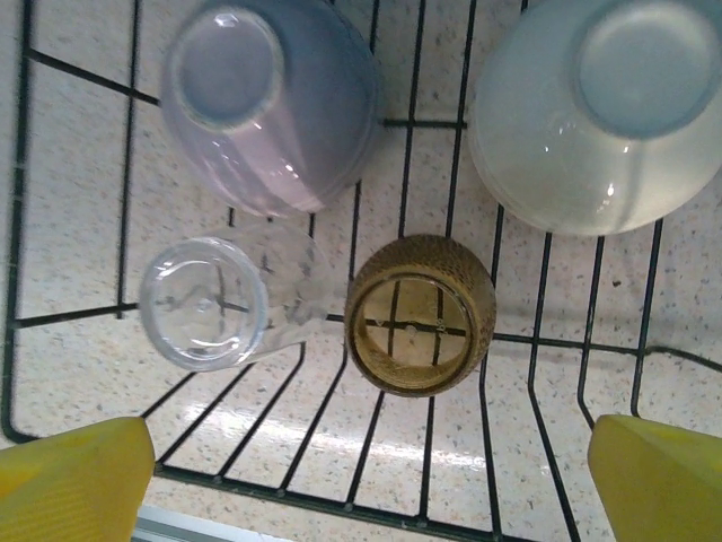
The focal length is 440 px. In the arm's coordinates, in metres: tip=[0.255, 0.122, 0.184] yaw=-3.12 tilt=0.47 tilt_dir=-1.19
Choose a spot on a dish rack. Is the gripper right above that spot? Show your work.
Dish rack: at (28, 55)
Spot straight below the gripper: (417, 332)
Gap right in the image ≈ -0.145 m
Gap up in the image ≈ 0.121 m
Image right, in the arm's axes = (cos(yaw), sin(yaw)) = (cos(-3.12), sin(-3.12)) = (-1.000, -0.022)
Image up, in the arm's axes = (-sin(yaw), cos(yaw)) = (0.022, -1.000)
Move = gap right × image right + gap up × image up = -0.145 × (-1.000, -0.022) + 0.121 × (0.022, -1.000) = (0.148, -0.118) m
Goal = tip + move = (0.255, 0.122) + (0.148, -0.118) = (0.403, 0.004) m
Distance to move = √(0.148² + (-0.118)²) = 0.189 m
Lined up (within 0.02 m)? 0.189 ≥ 0.02, so no
